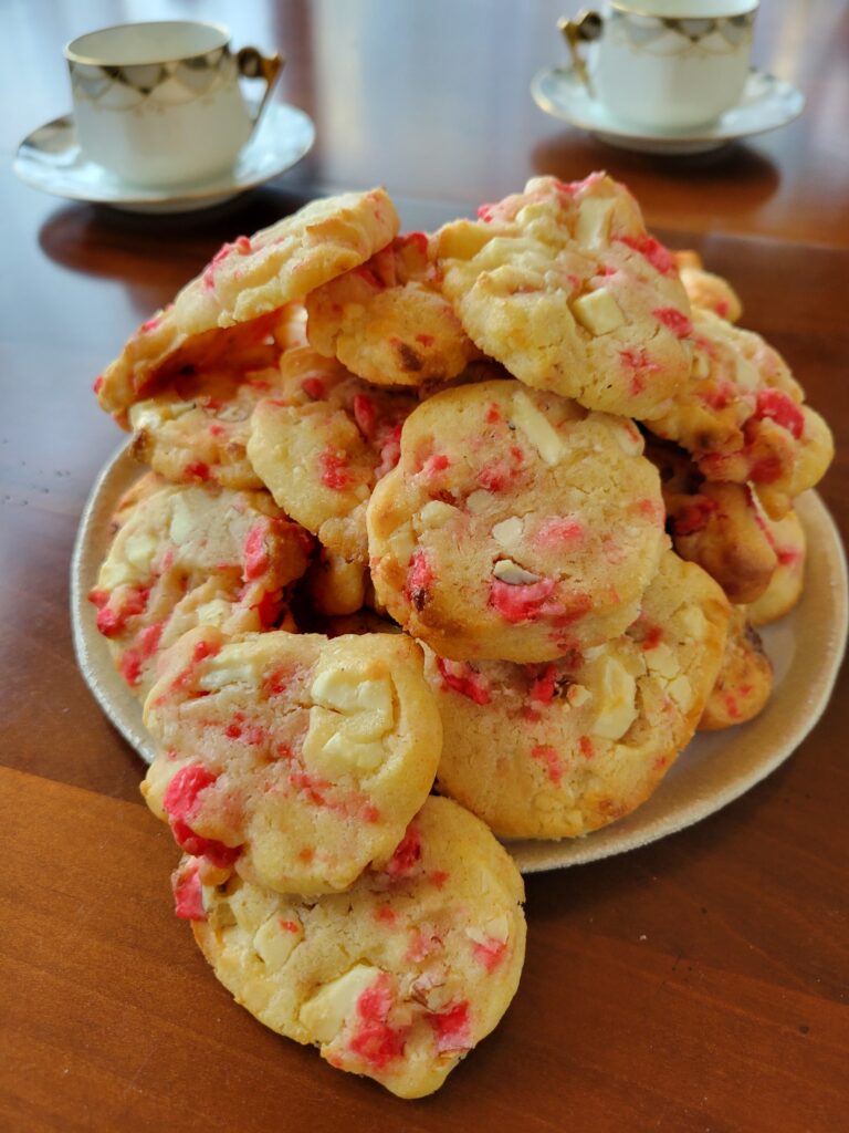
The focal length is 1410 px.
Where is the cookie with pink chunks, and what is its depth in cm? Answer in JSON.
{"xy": [377, 950], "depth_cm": 33.1}
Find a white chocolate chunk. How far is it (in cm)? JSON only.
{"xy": [336, 1002], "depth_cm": 32.9}
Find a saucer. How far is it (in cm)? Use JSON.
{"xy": [106, 188], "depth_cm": 59.8}
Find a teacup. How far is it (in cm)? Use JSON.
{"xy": [164, 100], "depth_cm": 56.2}
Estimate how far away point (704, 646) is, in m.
0.372
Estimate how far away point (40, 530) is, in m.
0.447
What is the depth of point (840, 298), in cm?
54.7
